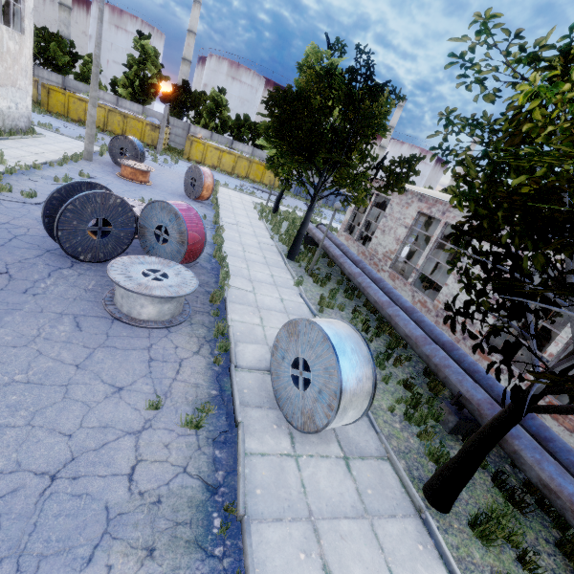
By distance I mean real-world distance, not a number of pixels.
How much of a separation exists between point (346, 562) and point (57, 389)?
16.4 feet

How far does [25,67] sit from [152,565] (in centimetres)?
2626

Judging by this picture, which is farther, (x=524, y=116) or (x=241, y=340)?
(x=241, y=340)

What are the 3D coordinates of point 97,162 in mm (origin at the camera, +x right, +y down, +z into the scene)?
(-12266, -8060, 19474)

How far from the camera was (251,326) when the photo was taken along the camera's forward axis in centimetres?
855

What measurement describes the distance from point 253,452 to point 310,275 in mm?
9604

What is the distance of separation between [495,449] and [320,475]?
16.7 feet

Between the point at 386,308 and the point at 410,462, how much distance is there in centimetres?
514

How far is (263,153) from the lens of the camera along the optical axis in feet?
143

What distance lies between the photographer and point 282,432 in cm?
570

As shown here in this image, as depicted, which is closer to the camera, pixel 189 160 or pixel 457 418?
pixel 457 418

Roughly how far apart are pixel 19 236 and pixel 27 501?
7759 millimetres

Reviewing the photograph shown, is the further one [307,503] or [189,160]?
[189,160]

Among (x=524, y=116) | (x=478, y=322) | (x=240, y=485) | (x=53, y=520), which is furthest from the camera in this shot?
(x=478, y=322)

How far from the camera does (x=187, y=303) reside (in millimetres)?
8361

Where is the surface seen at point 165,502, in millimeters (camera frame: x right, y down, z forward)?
(-1601, 2848, 4008)

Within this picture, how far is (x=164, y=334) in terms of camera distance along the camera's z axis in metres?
6.96

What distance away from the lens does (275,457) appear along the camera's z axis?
204 inches

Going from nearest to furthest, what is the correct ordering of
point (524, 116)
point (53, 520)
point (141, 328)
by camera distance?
1. point (53, 520)
2. point (524, 116)
3. point (141, 328)

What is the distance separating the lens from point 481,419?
6.71 meters

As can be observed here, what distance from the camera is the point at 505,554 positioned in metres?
5.13

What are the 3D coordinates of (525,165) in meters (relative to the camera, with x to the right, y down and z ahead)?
(2.18, -1.12, 2.85)

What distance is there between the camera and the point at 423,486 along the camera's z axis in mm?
5708
